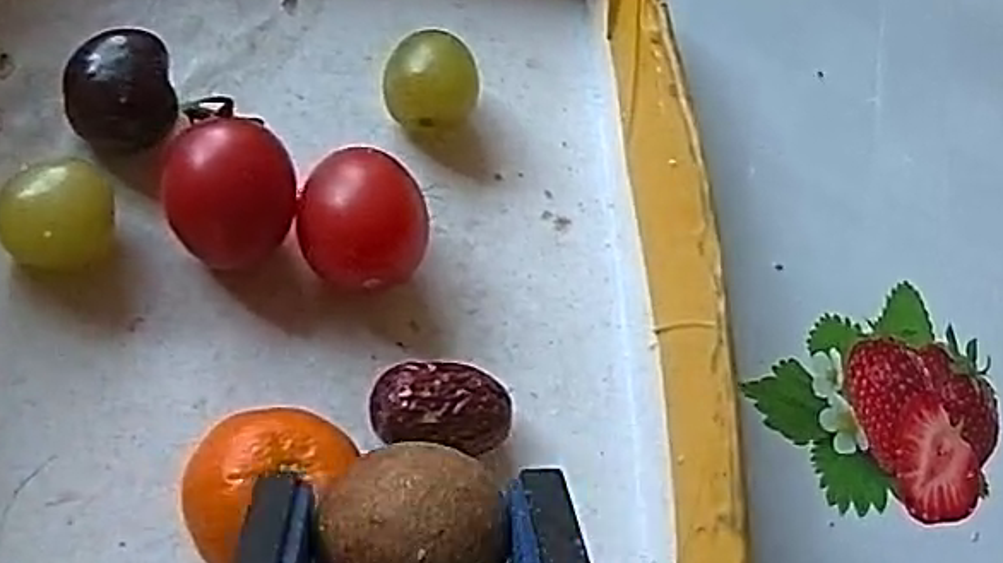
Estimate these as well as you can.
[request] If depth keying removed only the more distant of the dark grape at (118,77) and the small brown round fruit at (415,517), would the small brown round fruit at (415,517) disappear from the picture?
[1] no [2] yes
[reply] [1] no
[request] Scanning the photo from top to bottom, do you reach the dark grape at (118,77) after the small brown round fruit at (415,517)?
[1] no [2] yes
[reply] [1] no
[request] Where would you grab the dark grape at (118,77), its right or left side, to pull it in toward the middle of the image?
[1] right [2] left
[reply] [1] right
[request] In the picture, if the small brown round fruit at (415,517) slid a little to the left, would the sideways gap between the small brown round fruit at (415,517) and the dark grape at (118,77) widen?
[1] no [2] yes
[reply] [1] no
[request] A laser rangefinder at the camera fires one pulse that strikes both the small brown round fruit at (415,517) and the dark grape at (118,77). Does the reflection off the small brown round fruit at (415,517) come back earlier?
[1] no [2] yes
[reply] [2] yes
